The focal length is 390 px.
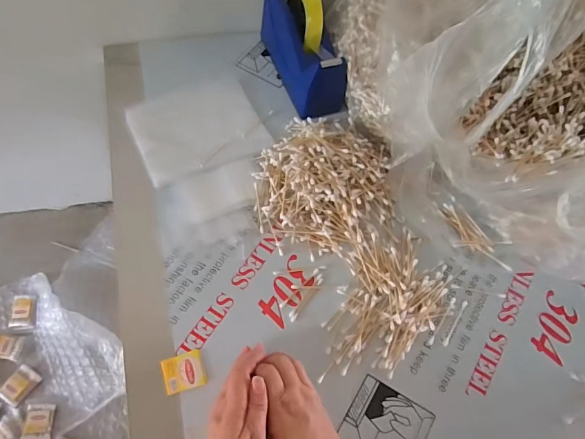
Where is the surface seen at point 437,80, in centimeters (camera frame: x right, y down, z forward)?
(17.1, -16.5, 50.3)

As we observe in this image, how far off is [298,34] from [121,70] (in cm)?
28.8

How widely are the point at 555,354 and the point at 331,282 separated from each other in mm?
292

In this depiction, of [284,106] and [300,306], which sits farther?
[284,106]

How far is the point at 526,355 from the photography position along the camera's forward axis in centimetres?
51.0

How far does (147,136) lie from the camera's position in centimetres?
59.2

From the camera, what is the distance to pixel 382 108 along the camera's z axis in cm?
56.4

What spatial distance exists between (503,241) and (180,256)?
43.6cm

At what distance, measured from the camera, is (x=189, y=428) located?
1.347 feet

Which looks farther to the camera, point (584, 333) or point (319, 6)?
point (319, 6)

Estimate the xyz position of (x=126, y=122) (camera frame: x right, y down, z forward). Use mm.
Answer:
(-254, -145, 595)

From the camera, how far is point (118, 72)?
64.2cm

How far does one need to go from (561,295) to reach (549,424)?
0.554ft

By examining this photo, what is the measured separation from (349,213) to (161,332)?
0.933ft

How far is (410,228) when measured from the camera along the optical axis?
569 mm

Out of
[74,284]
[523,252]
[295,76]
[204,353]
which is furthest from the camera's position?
[74,284]

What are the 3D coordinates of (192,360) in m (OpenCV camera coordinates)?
(-0.119, 0.167, 0.443)

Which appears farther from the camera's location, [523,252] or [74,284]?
[74,284]

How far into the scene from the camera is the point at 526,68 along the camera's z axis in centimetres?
49.6

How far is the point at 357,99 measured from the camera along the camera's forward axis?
58.3cm

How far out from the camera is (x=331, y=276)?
520 mm

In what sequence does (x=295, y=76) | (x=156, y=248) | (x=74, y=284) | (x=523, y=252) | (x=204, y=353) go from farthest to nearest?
(x=74, y=284) > (x=295, y=76) > (x=523, y=252) > (x=156, y=248) > (x=204, y=353)

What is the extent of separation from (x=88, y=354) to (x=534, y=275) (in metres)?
0.842
